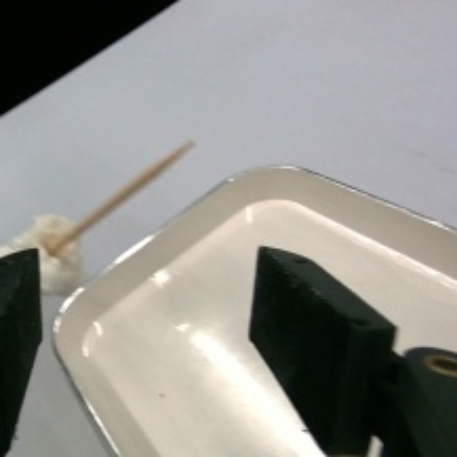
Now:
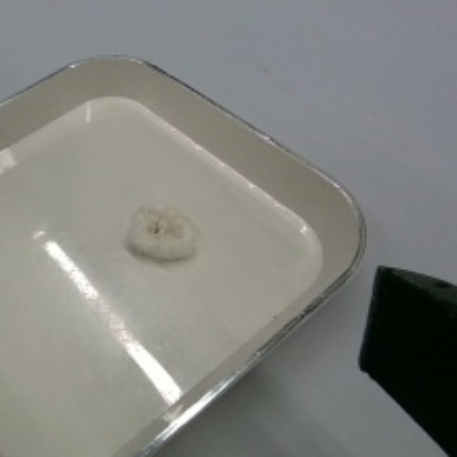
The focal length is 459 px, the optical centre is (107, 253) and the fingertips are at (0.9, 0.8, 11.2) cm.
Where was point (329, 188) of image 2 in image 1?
out of view
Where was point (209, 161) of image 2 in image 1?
[379, 251]
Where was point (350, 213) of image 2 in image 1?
out of view
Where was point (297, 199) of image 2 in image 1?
out of view
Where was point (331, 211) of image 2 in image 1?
out of view
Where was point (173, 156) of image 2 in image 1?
[339, 249]
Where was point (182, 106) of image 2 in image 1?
[340, 202]
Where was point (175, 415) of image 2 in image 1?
out of view
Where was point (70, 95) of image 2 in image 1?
[231, 204]
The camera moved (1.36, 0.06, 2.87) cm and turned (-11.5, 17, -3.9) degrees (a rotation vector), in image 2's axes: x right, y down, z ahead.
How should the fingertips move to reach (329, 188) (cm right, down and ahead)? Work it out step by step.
Same point in image 1: out of view, so can't triangulate
Depth by eye ≈ 15.2 cm
Right of the camera = (x - centre x) * depth / focal length = (329 - 107) * 15.2 / 459 = 7.4 cm
Down from the camera = (y - centre y) * depth / focal length = (188 - 253) * 15.2 / 459 = -2.2 cm
Offset = (right, down, depth) - fingertips = (7.4, -2.2, 15.2) - (0.9, 0.8, 11.2) = (6.5, -3.0, 4.0) cm
Would closing now pinch that exact spot? no
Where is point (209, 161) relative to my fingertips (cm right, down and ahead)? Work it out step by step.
Same point in image 1: (379, 251)
Lens distortion: small, but the parallax is too slight for a reliable depth
Depth by eye ≈ 18.7 cm
Right of the camera = (x - centre x) * depth / focal length = (209 - 107) * 18.7 / 459 = 4.2 cm
Down from the camera = (y - centre y) * depth / focal length = (161 - 253) * 18.7 / 459 = -3.7 cm
Offset = (right, down, depth) - fingertips = (4.2, -3.7, 18.7) - (0.9, 0.8, 11.2) = (3.3, -4.5, 7.5) cm
Would closing now pinch that exact spot? no
